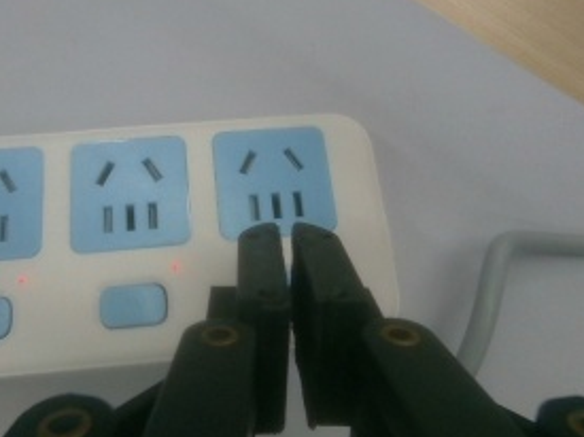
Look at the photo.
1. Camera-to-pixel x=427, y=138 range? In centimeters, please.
18.5 centimeters
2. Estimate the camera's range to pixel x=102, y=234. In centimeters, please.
12.6 centimeters
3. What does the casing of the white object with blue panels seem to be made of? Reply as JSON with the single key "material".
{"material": "plastic"}
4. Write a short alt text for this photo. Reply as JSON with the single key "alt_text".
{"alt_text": "A dark robot gripper over a white power strip with blue sockets on a pale grey surface"}
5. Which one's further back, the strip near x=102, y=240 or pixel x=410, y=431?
the strip near x=102, y=240
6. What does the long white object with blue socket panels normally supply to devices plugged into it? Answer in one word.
Electricity
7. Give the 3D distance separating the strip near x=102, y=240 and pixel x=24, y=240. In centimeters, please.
2.2 centimeters
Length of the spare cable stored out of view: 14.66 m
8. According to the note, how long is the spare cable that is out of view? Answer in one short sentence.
The spare cable is 14.66 m long.
